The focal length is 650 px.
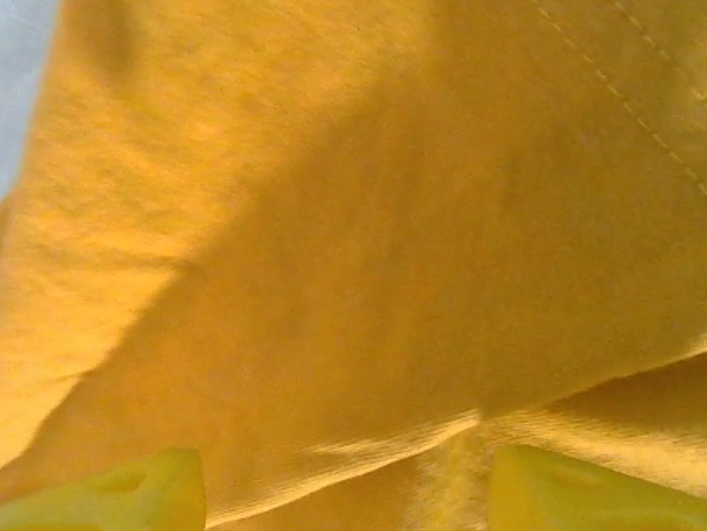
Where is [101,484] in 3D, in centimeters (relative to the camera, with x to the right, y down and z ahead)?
(-3.1, 2.7, 7.9)

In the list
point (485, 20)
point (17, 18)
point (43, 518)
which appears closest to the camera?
point (43, 518)

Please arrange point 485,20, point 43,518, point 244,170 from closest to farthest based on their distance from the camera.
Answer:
point 43,518, point 485,20, point 244,170

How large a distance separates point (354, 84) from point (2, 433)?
0.119 m

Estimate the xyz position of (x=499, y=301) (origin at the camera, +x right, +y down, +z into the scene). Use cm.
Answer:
(2.2, 0.5, 10.0)

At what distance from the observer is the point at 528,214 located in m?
0.097

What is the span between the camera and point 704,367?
94mm

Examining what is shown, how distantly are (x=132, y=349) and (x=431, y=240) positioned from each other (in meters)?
0.071

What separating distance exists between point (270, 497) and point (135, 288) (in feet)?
0.159

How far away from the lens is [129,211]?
0.120 meters

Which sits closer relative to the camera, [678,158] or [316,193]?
[678,158]

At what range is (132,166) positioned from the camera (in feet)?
0.382

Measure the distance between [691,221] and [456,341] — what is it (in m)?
0.038

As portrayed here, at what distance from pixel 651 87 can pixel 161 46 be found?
78mm

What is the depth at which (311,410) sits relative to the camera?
0.386ft

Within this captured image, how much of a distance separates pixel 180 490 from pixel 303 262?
4.6cm

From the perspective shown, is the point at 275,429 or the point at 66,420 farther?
the point at 66,420

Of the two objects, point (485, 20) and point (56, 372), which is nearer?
point (485, 20)

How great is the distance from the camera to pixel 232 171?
0.382ft

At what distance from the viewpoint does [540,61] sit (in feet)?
0.301

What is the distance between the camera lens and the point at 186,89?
112 millimetres

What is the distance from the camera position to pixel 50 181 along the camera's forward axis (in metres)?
0.116

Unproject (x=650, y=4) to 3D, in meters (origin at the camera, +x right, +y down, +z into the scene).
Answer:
(0.038, -0.034, 0.082)
